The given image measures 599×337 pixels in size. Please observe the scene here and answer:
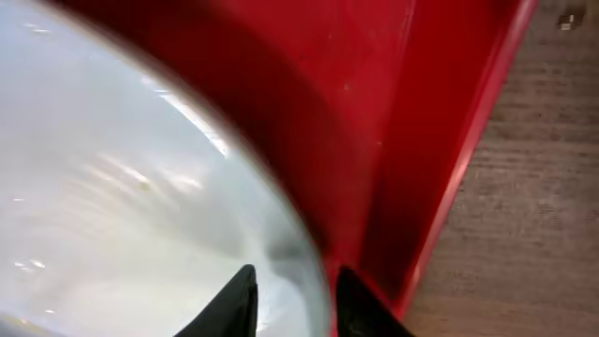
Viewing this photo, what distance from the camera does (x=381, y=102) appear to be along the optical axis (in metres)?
0.081

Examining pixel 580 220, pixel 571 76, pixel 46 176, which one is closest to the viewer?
pixel 571 76

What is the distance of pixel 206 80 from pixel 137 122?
0.028 meters

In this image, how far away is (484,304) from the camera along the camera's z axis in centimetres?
11.3

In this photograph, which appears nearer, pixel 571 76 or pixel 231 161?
pixel 571 76

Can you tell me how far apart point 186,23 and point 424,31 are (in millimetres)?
60

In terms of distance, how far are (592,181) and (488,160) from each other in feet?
0.094

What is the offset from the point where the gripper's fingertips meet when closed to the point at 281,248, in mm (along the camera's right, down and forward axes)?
(-5, -7, 8)

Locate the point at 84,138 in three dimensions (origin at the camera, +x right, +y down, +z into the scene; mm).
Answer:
(-71, -10, 100)

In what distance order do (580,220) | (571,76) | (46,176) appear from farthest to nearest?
(46,176), (580,220), (571,76)

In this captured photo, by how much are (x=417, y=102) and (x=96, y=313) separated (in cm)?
15.2

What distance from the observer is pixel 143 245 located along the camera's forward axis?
0.383ft

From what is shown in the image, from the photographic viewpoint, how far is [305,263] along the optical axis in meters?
0.103

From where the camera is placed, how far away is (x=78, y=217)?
0.383 feet

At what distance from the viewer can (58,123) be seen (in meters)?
0.097

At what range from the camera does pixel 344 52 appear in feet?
0.241

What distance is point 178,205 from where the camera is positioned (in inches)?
4.26

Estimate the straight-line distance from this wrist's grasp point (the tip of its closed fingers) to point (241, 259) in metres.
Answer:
0.025

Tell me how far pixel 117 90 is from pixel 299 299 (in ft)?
0.297

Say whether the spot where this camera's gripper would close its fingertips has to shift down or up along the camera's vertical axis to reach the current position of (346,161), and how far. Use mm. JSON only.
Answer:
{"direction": "up", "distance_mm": 37}

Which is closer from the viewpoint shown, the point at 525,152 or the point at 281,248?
the point at 525,152

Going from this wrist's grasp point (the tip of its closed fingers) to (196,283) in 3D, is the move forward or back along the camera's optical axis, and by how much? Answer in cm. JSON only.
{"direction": "forward", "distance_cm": 2.3}

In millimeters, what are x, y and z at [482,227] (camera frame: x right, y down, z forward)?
(57, 18, 92)

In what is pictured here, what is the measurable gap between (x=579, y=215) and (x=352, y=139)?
0.225 feet

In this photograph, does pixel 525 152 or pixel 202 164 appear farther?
pixel 202 164

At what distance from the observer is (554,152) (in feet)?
0.249

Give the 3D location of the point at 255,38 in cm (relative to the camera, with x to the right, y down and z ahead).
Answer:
(-1.1, -3.4, 7.9)
